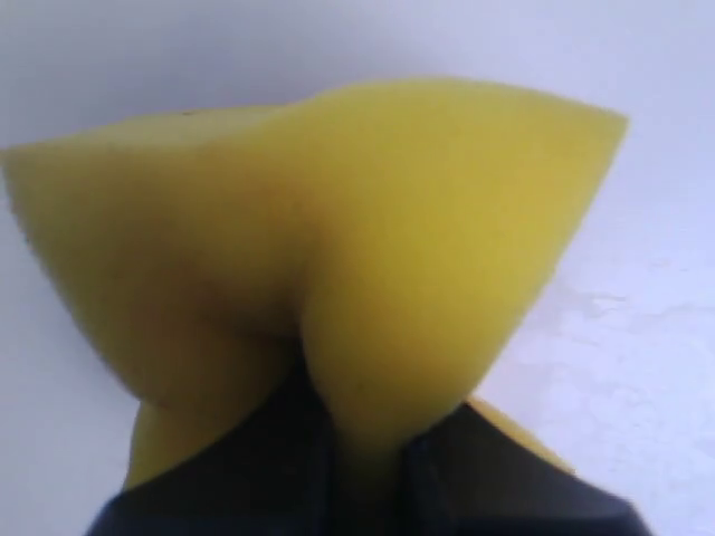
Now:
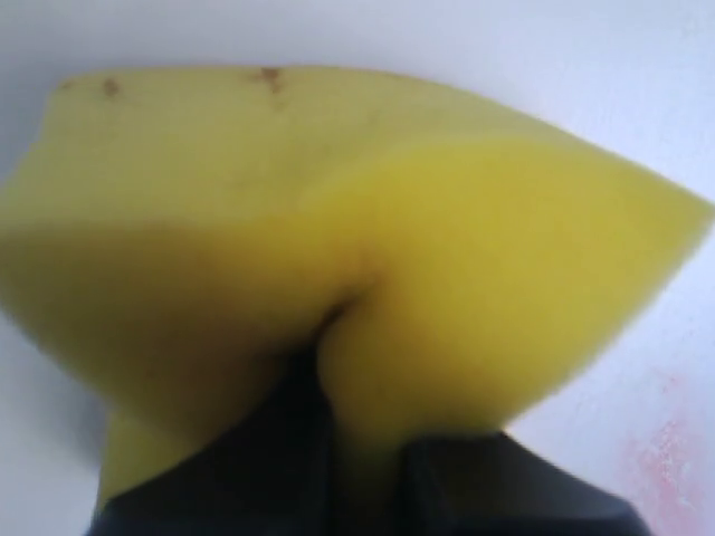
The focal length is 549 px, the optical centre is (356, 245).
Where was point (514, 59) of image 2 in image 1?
out of view
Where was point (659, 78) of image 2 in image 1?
out of view
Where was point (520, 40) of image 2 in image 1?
out of view
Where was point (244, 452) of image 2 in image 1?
on the gripper
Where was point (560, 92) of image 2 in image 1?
out of view
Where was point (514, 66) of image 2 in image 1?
out of view
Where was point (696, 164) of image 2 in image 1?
out of view
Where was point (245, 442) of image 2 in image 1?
on the gripper
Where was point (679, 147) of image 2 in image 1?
out of view
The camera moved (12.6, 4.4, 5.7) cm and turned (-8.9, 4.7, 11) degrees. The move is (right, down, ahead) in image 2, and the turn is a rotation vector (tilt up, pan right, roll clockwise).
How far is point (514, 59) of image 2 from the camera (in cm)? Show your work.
Same point in image 1: out of view, so can't triangulate
Depth ≈ 11.9 cm
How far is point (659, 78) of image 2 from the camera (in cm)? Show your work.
Same point in image 1: out of view, so can't triangulate
Depth ≈ 12.0 cm
